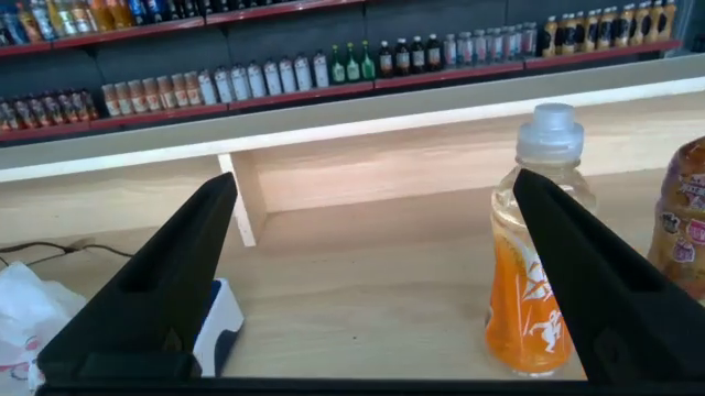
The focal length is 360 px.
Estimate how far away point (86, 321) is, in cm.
6.9
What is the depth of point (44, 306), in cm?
39.4
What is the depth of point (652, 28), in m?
1.624
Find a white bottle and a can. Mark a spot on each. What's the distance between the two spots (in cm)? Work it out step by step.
White bottle: at (284, 64), depth: about 187.5 cm
Can: at (167, 97), depth: about 186.6 cm
Gap in the image plane: about 62.8 cm
Depth gap = 187.5 - 186.6 = 0.9 cm
Distance = sqrt(gap in the image plane^2 + depth gap^2) = sqrt(62.8^2 + 0.9^2) = 62.8 cm
